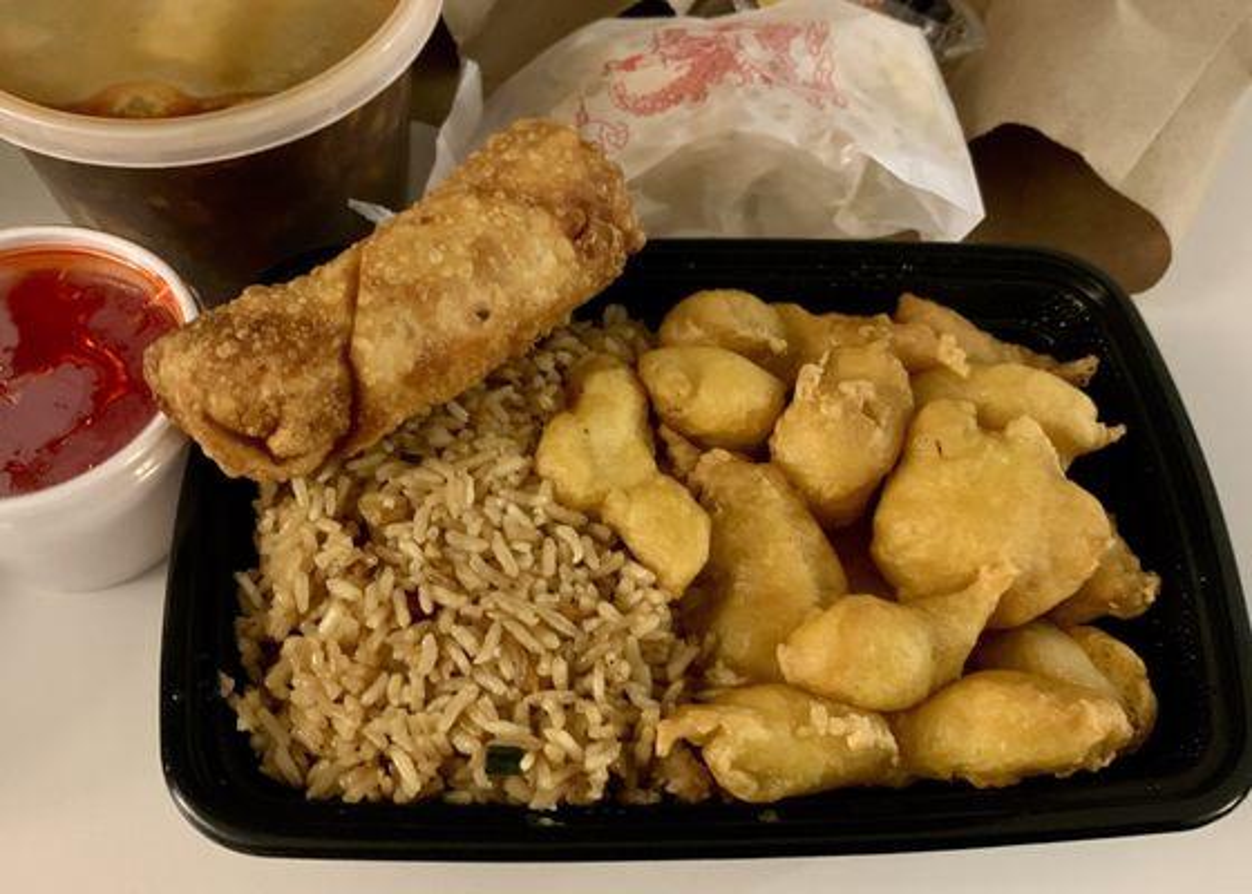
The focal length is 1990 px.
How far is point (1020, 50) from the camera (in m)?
0.53
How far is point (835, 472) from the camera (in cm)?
44.1
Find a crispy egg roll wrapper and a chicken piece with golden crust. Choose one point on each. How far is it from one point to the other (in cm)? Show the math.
Crispy egg roll wrapper: pixel (401, 309), depth ~ 42.3 cm
Chicken piece with golden crust: pixel (1009, 729), depth ~ 40.7 cm
Difference across the image ~ 15.3 cm
Depth difference = 42.3 - 40.7 = 1.6 cm
Distance = sqrt(difference across the image**2 + depth difference**2) = sqrt(15.3**2 + 1.6**2) = 15.4 cm
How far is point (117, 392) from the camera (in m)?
0.43
